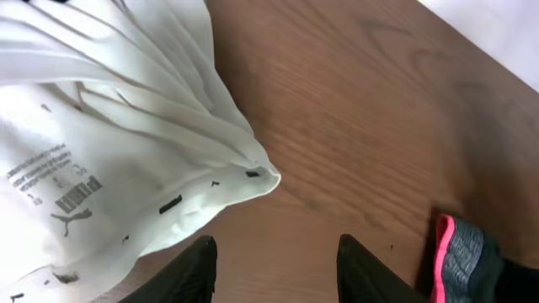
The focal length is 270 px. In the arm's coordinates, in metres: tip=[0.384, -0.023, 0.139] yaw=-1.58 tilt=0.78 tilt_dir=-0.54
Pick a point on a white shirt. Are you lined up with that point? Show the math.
White shirt: pixel (110, 126)
Going straight down, the gripper lands at: (208, 229)
Offset right in the picture ~ -0.056 m
Offset up in the picture ~ 0.047 m
Picture right, in the arm's axes = (cos(yaw), sin(yaw)) = (cos(-1.58), sin(-1.58)) = (-0.009, -1.000)
Picture up, in the arm's axes = (-sin(yaw), cos(yaw)) = (1.000, -0.009)
Move = offset right * picture right + offset up * picture up = -0.056 * (-0.009, -1.000) + 0.047 * (1.000, -0.009) = (0.048, 0.056) m
Target = tip + move = (0.384, -0.023) + (0.048, 0.056) = (0.432, 0.033) m
Distance to move = sqrt(0.048**2 + 0.056**2) = 0.074 m
Lined up (within 0.02 m)? 0.074 >= 0.02, so no
